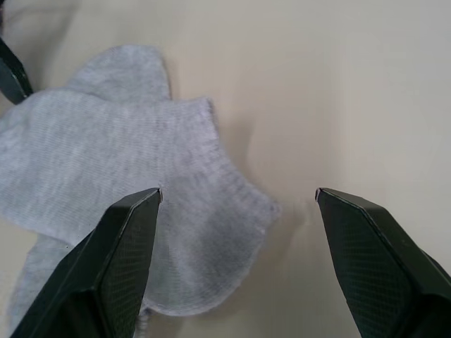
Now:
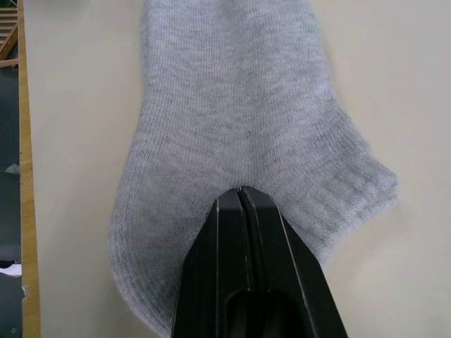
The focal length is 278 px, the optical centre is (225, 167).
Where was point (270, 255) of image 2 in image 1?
on the gripper
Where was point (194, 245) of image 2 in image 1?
on the gripper
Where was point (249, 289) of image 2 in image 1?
on the gripper
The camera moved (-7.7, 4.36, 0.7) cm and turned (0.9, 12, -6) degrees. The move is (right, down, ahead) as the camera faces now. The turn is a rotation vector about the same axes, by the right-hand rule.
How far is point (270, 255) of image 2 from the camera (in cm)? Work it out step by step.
Match in image 1: it moves with the camera, so can't triangulate
Depth by eye ≈ 6.2 cm
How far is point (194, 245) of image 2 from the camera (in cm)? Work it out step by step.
Match in image 1: it moves with the camera, so can't triangulate
Depth by eye ≈ 6.7 cm
